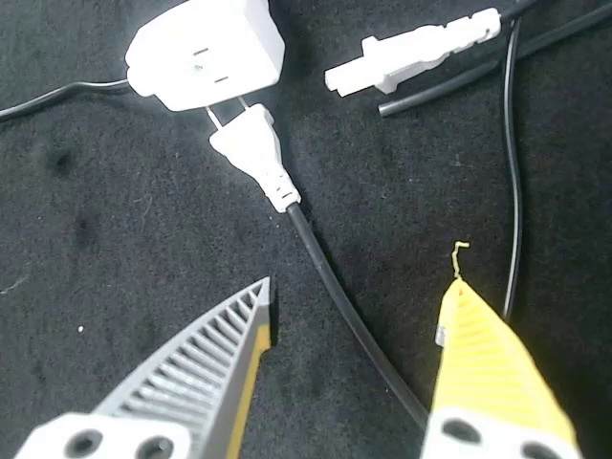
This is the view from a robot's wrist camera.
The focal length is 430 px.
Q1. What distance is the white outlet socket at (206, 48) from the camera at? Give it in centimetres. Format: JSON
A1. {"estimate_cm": 15}

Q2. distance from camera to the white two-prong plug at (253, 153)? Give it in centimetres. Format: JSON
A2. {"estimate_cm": 16}

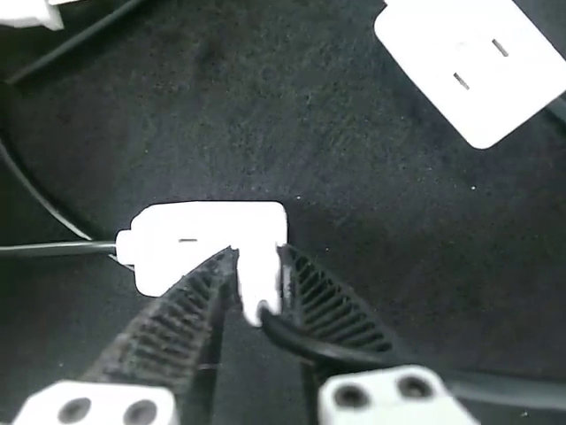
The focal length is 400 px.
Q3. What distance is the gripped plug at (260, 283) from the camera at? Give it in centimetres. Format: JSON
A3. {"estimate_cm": 12}

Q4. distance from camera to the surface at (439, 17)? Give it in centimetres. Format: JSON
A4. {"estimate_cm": 11}

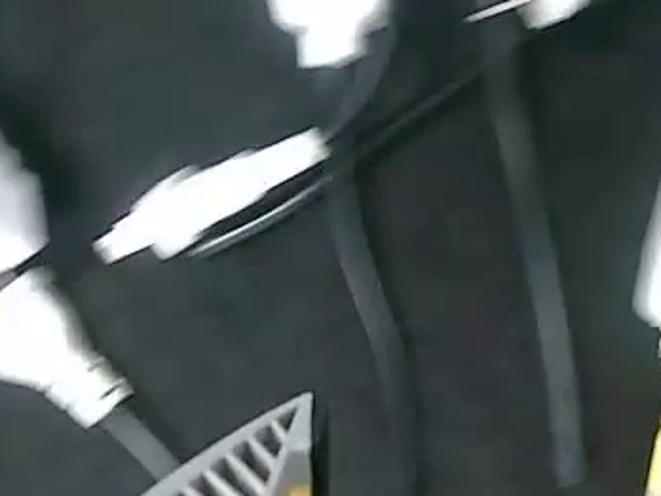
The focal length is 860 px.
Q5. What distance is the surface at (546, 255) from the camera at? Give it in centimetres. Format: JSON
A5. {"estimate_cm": 21}

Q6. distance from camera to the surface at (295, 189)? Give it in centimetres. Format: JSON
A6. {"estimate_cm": 21}

